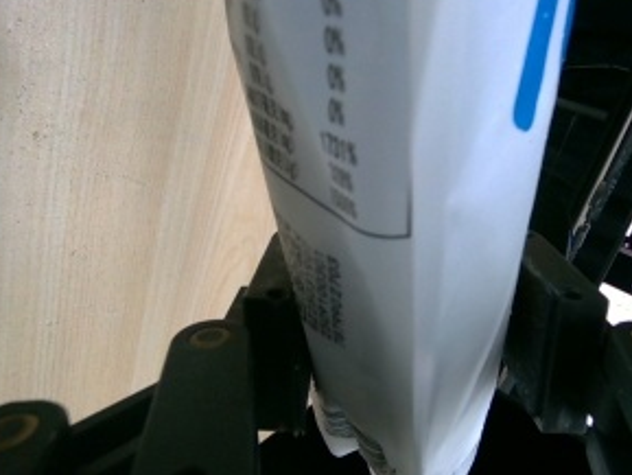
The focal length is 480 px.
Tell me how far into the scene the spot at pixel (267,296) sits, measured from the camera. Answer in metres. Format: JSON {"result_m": 0.080}
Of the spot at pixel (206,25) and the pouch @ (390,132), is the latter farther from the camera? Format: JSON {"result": false}
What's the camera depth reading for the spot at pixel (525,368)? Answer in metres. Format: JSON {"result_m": 0.081}
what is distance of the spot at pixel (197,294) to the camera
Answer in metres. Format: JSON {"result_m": 0.281}
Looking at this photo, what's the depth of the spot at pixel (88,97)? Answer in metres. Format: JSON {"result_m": 0.182}
